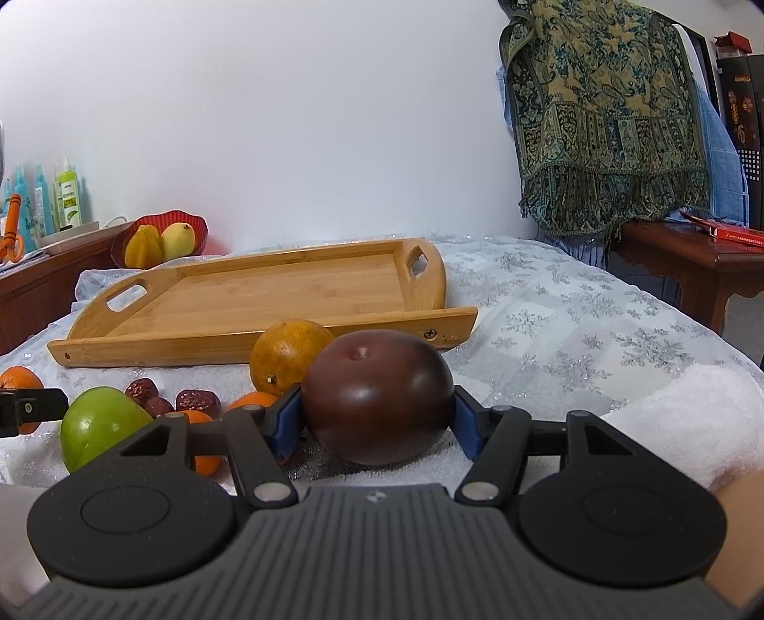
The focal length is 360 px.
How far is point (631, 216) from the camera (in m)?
0.607
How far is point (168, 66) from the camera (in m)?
0.618
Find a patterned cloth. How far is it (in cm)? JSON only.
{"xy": [606, 123], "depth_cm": 59.5}
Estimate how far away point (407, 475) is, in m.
0.128
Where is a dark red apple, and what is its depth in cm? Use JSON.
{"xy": [377, 390], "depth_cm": 11.4}
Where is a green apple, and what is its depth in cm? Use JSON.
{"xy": [101, 416], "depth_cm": 12.2}
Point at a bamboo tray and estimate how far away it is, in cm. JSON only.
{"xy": [200, 313], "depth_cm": 31.8}
